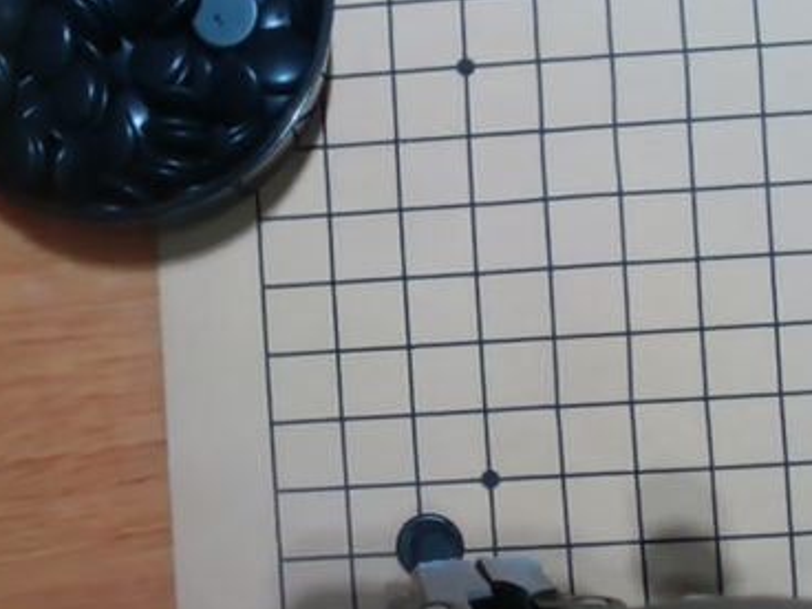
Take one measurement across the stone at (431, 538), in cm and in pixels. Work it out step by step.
True size ≈ 2.2 cm
Edge pixels: (396, 547), (460, 531)
Apparent size = sqrt((460 - 396)^2 + (547 - 531)^2) = 66 px
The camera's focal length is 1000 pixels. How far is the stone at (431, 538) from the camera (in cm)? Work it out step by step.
Depth = focal length * true size / apparent size = 1000 * 2.2 / 66 = 33.3 cm
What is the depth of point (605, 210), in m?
0.33
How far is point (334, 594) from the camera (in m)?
0.33
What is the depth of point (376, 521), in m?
0.33
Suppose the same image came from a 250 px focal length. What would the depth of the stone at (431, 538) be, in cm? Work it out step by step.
Depth = focal length * true size / apparent size = 250 * 2.2 / 66 = 8.3 cm
